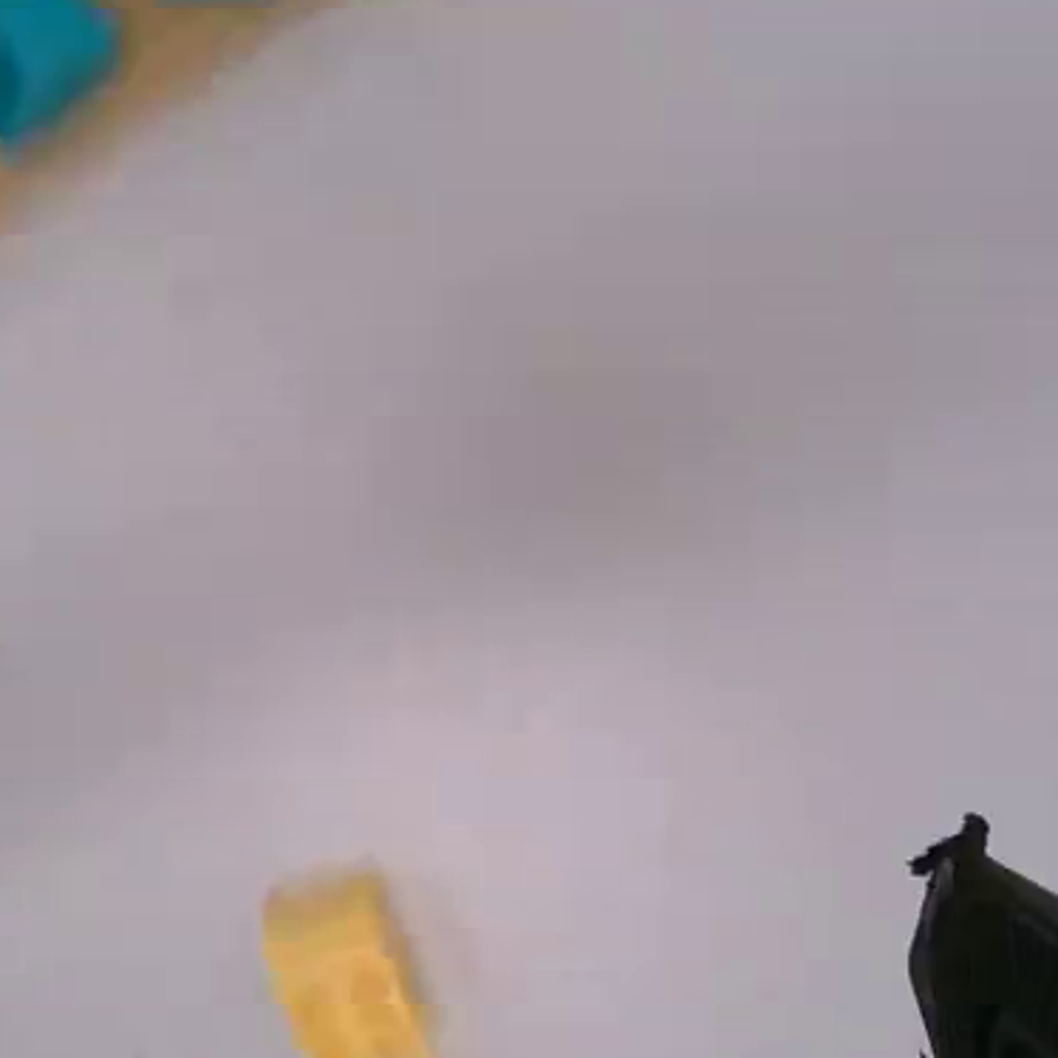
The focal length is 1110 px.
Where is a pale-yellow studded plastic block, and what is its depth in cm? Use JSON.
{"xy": [338, 966], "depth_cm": 29.2}
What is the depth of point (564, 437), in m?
0.289
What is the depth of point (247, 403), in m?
0.299
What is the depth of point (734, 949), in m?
0.290
